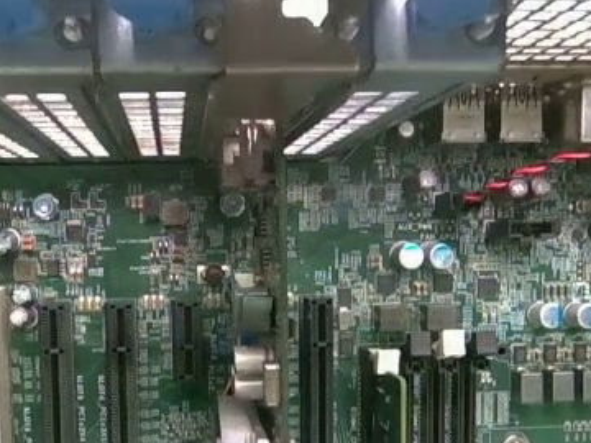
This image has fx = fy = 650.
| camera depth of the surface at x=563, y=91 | 201 mm |
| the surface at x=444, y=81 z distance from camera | 110 mm |
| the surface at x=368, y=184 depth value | 214 mm |
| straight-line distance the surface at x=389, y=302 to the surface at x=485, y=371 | 40 mm |
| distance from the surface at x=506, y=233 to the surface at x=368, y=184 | 46 mm |
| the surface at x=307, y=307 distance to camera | 205 mm |
